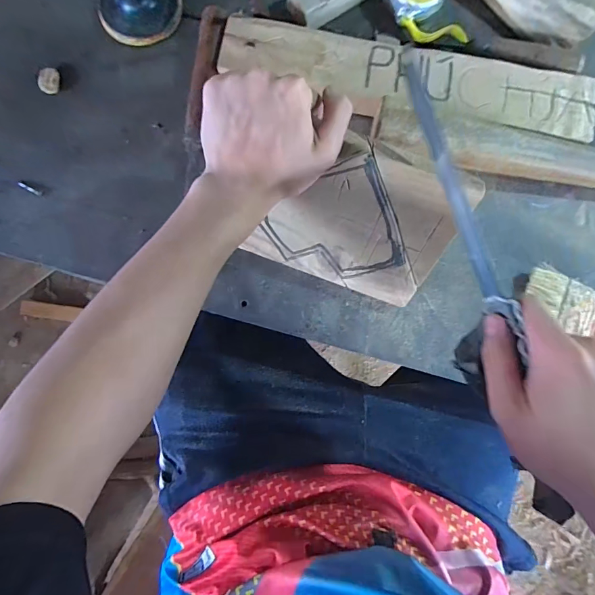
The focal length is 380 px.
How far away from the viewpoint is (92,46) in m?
0.434

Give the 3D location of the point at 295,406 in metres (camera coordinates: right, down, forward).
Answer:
(-0.002, 0.126, 0.436)

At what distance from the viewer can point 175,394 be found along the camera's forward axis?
0.421 m

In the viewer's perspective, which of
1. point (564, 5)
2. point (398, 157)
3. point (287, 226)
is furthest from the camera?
point (564, 5)

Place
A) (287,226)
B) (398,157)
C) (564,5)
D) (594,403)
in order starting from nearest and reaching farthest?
(594,403) → (398,157) → (287,226) → (564,5)

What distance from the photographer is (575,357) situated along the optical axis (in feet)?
0.706

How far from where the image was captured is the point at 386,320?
1.334 feet

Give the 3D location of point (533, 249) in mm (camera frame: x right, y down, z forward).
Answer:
(261, -54, 420)

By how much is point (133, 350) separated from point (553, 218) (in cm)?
44.5

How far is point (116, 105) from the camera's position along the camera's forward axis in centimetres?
42.6

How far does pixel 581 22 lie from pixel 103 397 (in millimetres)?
582

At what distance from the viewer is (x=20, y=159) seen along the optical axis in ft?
1.340

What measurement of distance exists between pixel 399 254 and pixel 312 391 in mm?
196

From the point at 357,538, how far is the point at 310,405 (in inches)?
5.46

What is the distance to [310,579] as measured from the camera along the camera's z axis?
318 mm

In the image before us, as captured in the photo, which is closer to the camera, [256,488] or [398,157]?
[398,157]

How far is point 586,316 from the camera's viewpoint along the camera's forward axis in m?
0.396

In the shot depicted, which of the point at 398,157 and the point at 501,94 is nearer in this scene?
the point at 398,157

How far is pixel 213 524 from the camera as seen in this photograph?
0.365 meters

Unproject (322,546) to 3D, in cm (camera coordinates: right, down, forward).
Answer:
(2.3, 22.9, 34.8)

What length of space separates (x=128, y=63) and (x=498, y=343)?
476 millimetres

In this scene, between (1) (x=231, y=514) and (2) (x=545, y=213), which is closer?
(1) (x=231, y=514)

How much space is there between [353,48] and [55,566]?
0.486m
